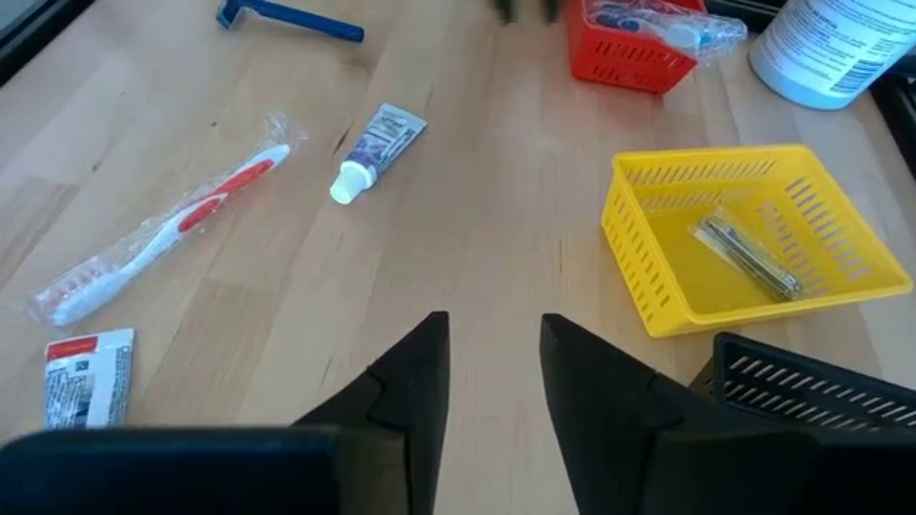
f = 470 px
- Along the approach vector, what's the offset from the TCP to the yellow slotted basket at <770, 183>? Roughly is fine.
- 23 cm
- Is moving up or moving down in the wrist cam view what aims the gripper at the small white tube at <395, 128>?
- up
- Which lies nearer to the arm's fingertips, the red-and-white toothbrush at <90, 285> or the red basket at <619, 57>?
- the red-and-white toothbrush
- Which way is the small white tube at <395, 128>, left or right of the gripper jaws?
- left
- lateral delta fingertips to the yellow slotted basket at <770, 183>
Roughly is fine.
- 21 cm to the right
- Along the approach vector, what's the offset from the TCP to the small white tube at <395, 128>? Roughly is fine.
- 25 cm
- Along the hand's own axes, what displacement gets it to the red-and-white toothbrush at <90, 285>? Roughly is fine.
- 20 cm to the left, 4 cm down, 12 cm forward
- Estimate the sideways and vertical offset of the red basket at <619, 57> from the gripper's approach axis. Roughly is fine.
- 12 cm to the right, 8 cm up
